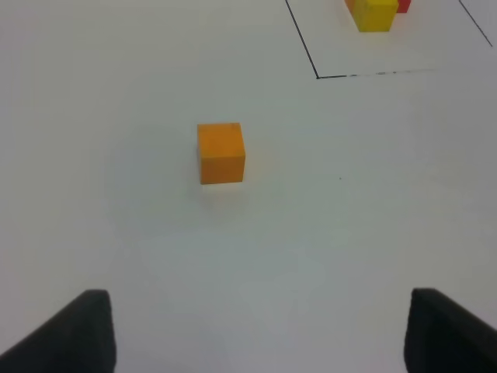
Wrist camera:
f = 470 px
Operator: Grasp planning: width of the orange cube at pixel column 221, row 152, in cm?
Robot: Best guess: 4.0 cm.
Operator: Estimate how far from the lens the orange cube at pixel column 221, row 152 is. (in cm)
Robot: Somewhere near 40.9 cm.
